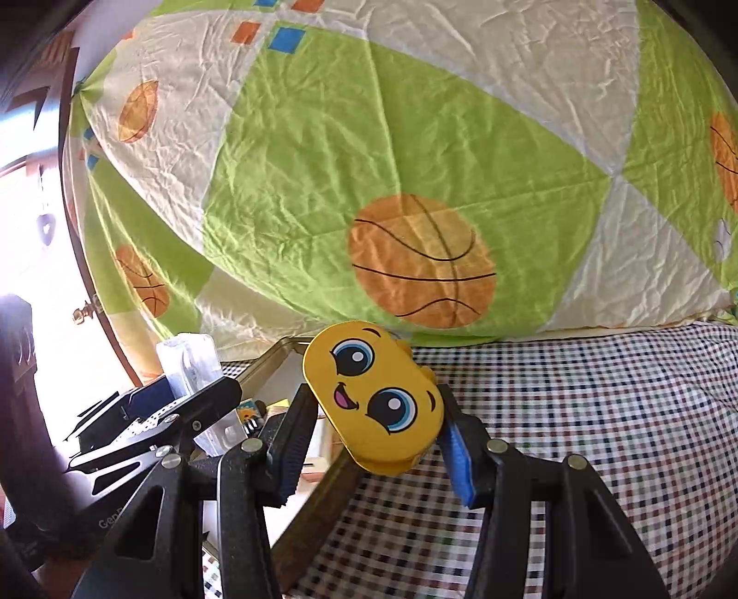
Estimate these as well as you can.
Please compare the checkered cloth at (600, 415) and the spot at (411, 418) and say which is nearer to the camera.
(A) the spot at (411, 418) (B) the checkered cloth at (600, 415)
(A) the spot at (411, 418)
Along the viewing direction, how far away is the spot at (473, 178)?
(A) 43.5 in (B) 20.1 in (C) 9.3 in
(C) 9.3 in
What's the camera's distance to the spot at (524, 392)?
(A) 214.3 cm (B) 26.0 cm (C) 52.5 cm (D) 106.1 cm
(B) 26.0 cm
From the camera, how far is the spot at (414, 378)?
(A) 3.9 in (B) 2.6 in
(A) 3.9 in
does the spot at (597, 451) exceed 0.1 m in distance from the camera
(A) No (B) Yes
(B) Yes
